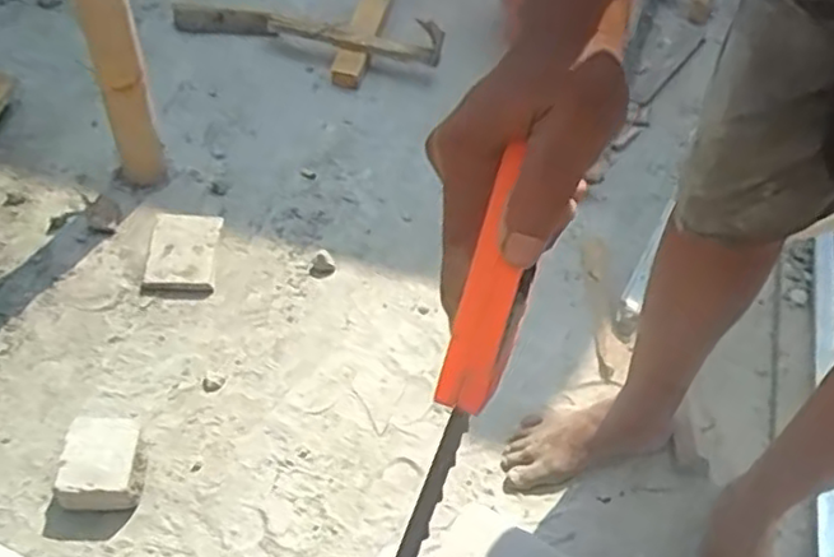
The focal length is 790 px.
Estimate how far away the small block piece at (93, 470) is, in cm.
96.4
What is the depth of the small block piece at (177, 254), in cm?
118.1
